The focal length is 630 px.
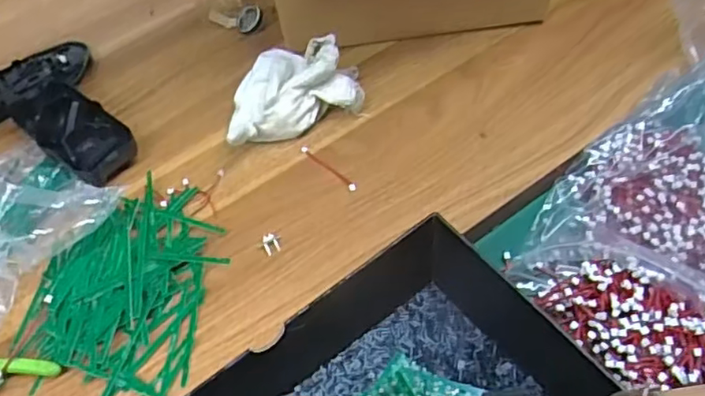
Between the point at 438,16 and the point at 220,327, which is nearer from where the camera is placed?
the point at 220,327

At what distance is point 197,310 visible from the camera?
41.0 cm

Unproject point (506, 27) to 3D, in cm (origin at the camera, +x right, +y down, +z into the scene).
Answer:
(13.4, -14.8, 54.3)

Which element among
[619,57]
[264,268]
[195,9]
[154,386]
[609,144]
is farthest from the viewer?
[195,9]

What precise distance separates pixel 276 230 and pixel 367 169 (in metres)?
0.08

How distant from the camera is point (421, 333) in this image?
0.41 meters

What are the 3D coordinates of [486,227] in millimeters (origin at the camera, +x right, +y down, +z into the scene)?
(98, 22, 461)

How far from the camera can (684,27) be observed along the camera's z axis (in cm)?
47.1

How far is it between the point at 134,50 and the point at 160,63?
0.03 metres

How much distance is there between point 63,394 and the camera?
38.2 centimetres

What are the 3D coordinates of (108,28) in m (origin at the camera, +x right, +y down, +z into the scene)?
(-0.230, -0.159, 0.591)

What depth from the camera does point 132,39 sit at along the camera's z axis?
0.58 m

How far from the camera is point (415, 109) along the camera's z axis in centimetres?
49.9

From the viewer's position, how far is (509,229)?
456mm

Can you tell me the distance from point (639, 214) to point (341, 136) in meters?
0.22

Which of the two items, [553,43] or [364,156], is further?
[553,43]

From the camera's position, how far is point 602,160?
1.518 ft

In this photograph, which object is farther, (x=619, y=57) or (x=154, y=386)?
(x=619, y=57)

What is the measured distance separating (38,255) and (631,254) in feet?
1.32

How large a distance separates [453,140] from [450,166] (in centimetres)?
2.5

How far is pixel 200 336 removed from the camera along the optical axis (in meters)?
0.40

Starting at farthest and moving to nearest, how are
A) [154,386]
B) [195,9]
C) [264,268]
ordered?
[195,9]
[264,268]
[154,386]

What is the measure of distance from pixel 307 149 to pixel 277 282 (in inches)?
4.49
